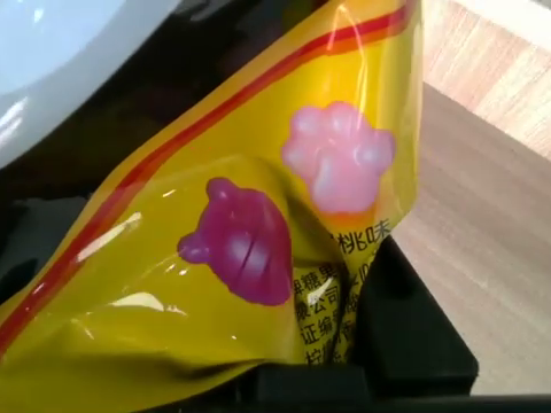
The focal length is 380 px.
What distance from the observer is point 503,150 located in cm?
52.1

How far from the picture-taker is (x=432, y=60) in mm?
523

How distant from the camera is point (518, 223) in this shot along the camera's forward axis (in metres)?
0.502

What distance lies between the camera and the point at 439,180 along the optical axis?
51.2 cm

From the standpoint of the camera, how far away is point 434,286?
465 millimetres

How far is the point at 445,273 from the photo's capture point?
473 millimetres

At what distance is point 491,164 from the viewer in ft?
1.693

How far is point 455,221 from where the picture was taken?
499 millimetres

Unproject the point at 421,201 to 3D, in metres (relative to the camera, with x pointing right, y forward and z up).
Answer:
(0.194, 0.504, 0.006)

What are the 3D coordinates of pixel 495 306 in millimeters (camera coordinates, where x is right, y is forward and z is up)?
(267, 460, -122)

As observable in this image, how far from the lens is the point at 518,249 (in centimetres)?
49.1
